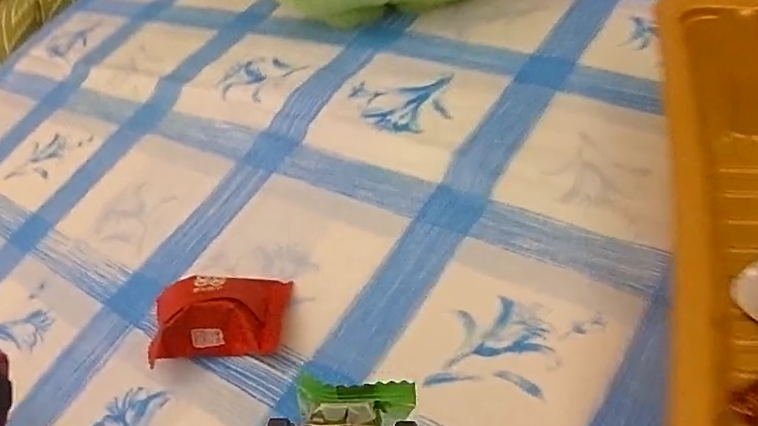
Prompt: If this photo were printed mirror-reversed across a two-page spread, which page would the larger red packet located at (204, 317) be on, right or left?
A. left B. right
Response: B

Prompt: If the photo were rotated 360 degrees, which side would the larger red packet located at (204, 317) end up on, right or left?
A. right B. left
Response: B

